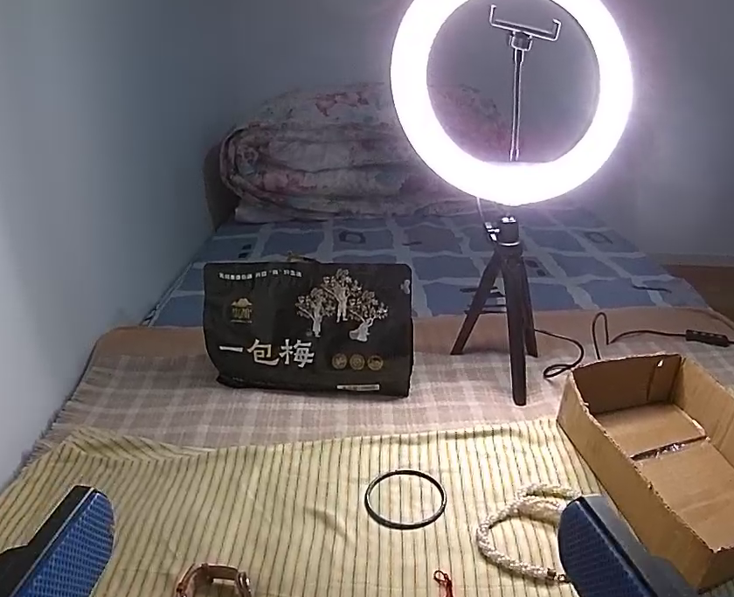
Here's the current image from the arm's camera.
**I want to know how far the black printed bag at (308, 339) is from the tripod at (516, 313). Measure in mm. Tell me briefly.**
Close to 235 millimeters.

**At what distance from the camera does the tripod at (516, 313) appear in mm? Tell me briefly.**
Its depth is about 591 millimeters.

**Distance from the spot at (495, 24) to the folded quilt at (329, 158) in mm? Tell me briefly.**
Estimated: 837 millimeters.

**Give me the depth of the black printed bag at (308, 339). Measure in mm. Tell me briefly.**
Roughly 592 millimeters.

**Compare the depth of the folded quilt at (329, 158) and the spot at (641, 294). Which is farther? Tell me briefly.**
It's the folded quilt at (329, 158).

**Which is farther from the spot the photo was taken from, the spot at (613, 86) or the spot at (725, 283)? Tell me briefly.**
the spot at (725, 283)

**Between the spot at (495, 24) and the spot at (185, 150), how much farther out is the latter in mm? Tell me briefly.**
Roughly 633 millimeters.

